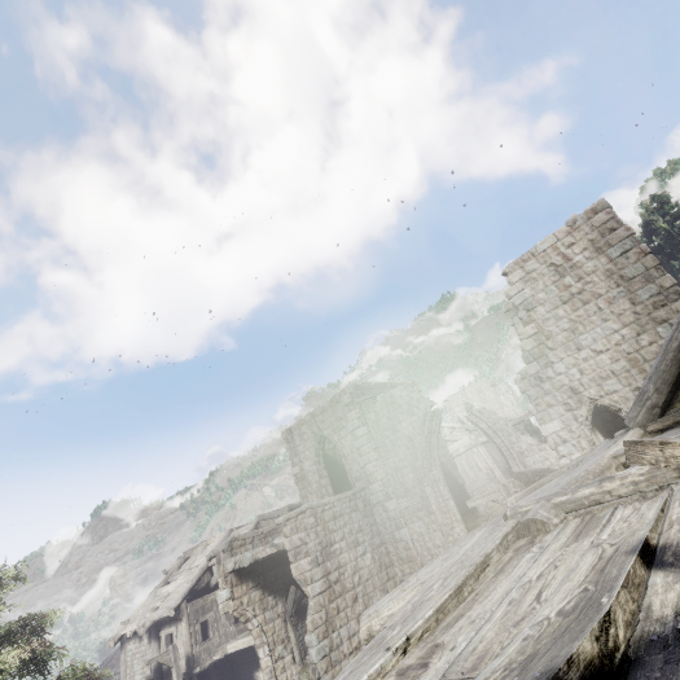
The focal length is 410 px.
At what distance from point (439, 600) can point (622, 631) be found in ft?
4.37

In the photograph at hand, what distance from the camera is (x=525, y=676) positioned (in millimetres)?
1317

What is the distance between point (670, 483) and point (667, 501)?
486 millimetres

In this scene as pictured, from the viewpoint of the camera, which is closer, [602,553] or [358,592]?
[602,553]

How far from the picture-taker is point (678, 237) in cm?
4660

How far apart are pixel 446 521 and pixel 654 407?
39.6 ft

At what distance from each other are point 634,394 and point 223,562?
52.8 feet

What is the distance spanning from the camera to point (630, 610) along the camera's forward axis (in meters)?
1.65

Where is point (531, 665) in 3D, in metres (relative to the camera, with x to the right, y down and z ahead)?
(0.62, 1.04, 1.38)

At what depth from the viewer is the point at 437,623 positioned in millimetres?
2578

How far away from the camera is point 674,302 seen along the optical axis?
12297 millimetres

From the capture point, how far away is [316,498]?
2181 cm

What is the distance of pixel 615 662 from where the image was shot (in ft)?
4.75

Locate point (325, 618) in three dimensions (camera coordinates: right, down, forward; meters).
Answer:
(-0.44, 9.65, 15.19)

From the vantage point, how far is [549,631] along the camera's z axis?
1610 millimetres

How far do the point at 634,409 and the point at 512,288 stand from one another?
9.40 m

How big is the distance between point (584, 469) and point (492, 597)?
9.24 ft

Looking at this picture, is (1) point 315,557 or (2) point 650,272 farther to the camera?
(1) point 315,557

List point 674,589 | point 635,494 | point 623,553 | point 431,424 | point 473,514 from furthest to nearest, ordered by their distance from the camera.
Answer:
point 473,514, point 431,424, point 635,494, point 623,553, point 674,589

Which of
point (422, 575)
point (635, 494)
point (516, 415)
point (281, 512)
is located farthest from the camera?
point (516, 415)

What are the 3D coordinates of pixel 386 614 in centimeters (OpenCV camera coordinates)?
(56, 316, 500)

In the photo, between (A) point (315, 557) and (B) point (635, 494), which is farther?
(A) point (315, 557)

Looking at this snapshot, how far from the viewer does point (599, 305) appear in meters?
13.7
